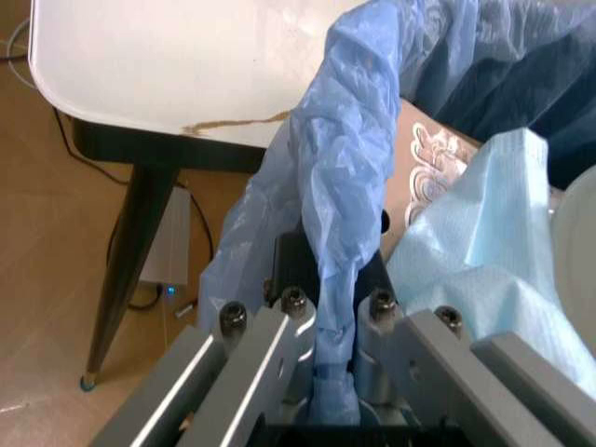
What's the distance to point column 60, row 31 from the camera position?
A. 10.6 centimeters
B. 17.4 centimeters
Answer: B
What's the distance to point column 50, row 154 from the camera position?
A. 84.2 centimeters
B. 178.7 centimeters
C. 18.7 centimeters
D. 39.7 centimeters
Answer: A
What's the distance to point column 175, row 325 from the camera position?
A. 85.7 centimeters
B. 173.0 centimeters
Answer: A
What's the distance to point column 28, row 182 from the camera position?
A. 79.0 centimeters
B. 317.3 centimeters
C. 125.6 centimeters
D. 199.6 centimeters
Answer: A
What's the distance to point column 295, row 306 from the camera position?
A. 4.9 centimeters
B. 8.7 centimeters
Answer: B
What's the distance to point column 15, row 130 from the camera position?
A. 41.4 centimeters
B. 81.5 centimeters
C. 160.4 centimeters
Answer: B
